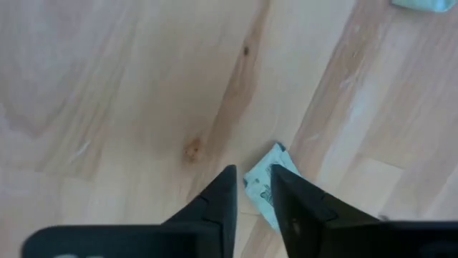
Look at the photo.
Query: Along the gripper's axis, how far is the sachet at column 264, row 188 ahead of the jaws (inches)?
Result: Approx. 0.5 in.
